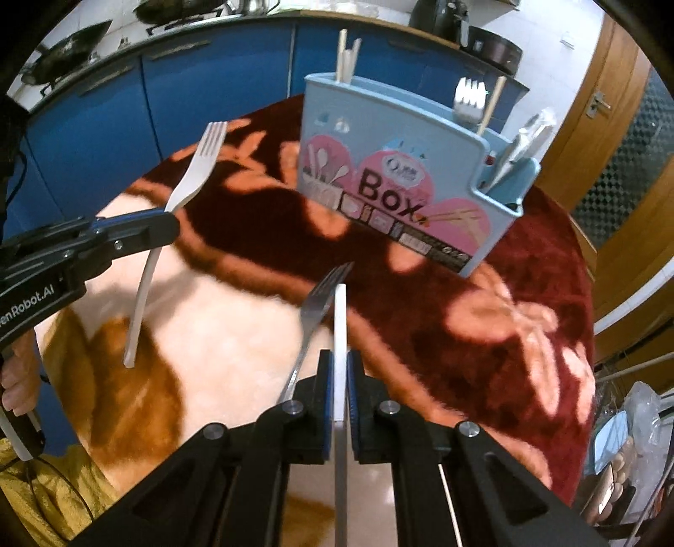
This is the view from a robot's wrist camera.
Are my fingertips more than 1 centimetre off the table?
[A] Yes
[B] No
A
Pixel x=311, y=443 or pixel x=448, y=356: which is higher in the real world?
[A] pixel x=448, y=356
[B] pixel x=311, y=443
B
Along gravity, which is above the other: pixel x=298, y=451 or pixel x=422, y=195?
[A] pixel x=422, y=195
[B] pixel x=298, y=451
B
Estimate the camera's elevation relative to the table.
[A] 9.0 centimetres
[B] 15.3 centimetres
B
